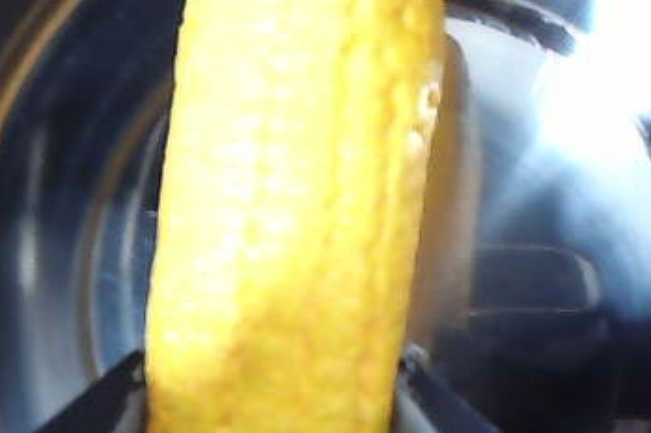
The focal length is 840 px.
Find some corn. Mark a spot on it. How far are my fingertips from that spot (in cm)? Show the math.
Where the fingertips would meet: at (275, 372), depth: about 13.4 cm
Corn: at (308, 64), depth: about 10.6 cm
Forward = object depth - fingertip depth = 10.6 - 13.4 = -2.8 cm
Right of the fingertips: about 0.4 cm
Down from the fingertips: about -4.4 cm
Total distance = sqrt(forward^2 + right^2 + down^2) = sqrt((-2.8)^2 + 0.4^2 + (-4.4)^2) = 5.2 cm
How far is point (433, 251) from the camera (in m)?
0.178
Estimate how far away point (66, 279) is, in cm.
19.8
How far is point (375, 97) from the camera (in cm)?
10.7
